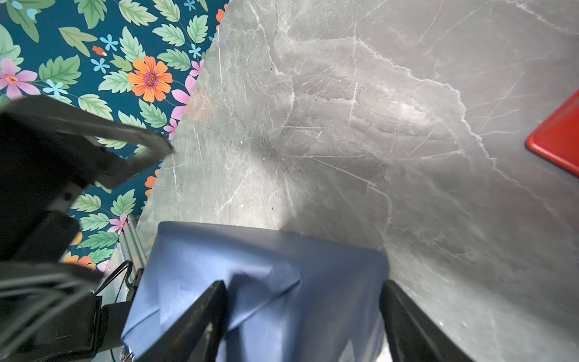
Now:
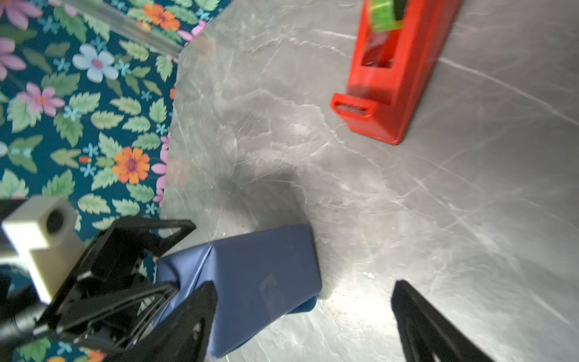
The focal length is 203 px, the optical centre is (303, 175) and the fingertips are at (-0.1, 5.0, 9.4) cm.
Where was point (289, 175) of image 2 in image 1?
[369, 172]
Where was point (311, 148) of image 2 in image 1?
[423, 148]
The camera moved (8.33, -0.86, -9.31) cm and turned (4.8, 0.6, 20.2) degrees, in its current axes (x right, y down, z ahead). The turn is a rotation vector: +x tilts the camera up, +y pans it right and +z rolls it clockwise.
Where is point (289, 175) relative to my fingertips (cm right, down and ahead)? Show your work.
Same point in image 1: (369, 172)
Lens distortion: small
Without the rotation = (369, 172) rotated by (-4.8, -0.6, -20.2) degrees = (364, 167)
Disparity in x = 364 - 289 = 75 px
Pixels from centre = 364 - 303 = 61 px
Depth = (focal length × move right - pixels from centre × move ahead) / disparity = (203 × 8.33 - 61 × (-9.31)) / 75 = (1690.99 - (-567.91)) / 75 = 2258.9 / 75 = 30.1 cm
Right of the camera = (x - centre x) × depth / focal length = (289 - 303) × 30.1 / 203 = -2.1 cm
Down from the camera = (y - centre y) × depth / focal length = (175 - 175) × 30.1 / 203 = 0.0 cm
From the fingertips = (right, down, depth) - fingertips = (-2.1, 0.0, 30.1) - (-0.1, 5.0, 9.4) = (-2.0, -5.0, 20.7) cm
Would closing now pinch that exact spot? no
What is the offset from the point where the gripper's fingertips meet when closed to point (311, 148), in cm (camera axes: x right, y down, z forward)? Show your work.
Same point in image 1: (423, 148)
Lens distortion: small
Without the rotation = (423, 148) rotated by (-4.8, -0.6, -20.2) degrees = (405, 126)
Disparity in x = 405 - 311 = 94 px
Pixels from centre = 405 - 303 = 102 px
Depth = (focal length × move right - pixels from centre × move ahead) / disparity = (203 × 8.33 - 102 × (-9.31)) / 94 = (1690.99 - (-949.62)) / 94 = 2640.61 / 94 = 28.1 cm
Right of the camera ≈ 1.1 cm
Down from the camera ≈ -3.4 cm
From the fingertips = (right, down, depth) - fingertips = (1.1, -3.4, 28.1) - (-0.1, 5.0, 9.4) = (1.2, -8.4, 18.7) cm
Would closing now pinch that exact spot? no
